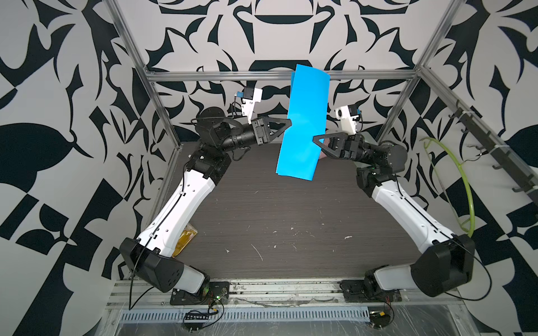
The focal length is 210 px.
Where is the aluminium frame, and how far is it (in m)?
(129, 293), 0.376 m
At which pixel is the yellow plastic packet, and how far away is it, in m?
(187, 234), 0.878 m
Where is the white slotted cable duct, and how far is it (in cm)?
(128, 317), 70.7 cm
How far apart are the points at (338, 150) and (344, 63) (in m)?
0.574
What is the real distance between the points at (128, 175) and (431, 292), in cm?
102.2
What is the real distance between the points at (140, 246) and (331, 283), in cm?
67.0
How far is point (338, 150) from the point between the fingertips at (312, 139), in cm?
7.1
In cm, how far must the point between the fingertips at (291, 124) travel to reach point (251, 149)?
12.4
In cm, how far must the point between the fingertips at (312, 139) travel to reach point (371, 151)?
16.0
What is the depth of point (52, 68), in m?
0.547
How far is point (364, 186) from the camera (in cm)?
57.9
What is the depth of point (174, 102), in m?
1.049
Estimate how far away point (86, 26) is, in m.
0.653
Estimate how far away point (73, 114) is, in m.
0.603
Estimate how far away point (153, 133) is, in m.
1.035
